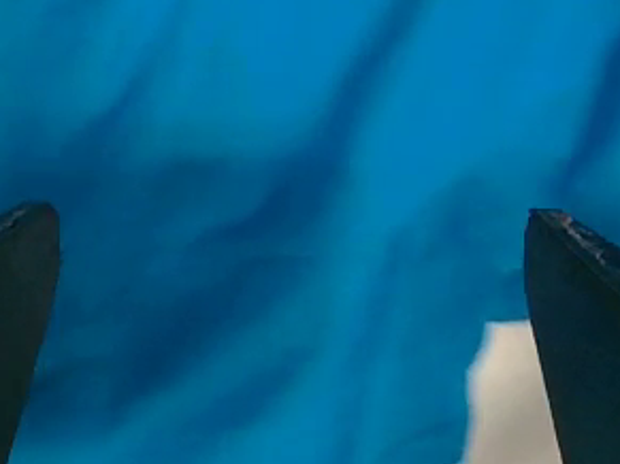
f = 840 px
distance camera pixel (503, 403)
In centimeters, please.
32.5 centimeters
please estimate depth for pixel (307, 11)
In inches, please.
8.5 inches
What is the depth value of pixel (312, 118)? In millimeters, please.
232 millimeters
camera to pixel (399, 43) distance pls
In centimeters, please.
23.5 centimeters
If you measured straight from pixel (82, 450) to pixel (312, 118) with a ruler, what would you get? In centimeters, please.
11.1 centimeters
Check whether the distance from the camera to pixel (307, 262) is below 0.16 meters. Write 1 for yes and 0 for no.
0
